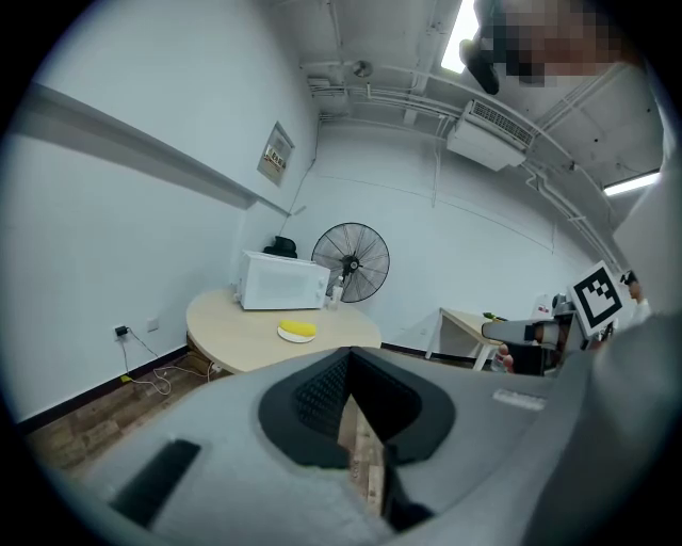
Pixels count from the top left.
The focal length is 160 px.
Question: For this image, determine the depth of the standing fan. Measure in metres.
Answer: 1.55 metres.

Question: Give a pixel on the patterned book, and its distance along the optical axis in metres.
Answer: Can't see any patterned book.

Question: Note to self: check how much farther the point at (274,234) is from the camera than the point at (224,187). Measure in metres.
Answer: 0.75 metres.

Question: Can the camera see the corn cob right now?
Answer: Yes.

